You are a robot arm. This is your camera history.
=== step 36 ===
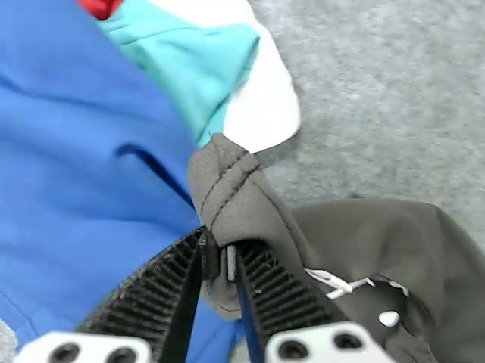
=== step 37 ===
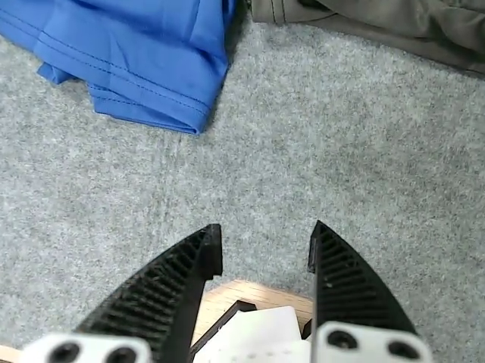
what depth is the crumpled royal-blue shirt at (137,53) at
0.216 metres
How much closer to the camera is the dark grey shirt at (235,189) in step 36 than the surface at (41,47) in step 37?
0.094 metres
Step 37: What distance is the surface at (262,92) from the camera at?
0.231 metres
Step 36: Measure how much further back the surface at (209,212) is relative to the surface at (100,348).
0.051 metres
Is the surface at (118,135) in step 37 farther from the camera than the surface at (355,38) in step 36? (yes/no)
yes
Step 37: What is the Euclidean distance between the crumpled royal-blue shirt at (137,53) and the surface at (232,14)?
0.063 metres
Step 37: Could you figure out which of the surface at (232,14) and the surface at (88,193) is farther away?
the surface at (88,193)
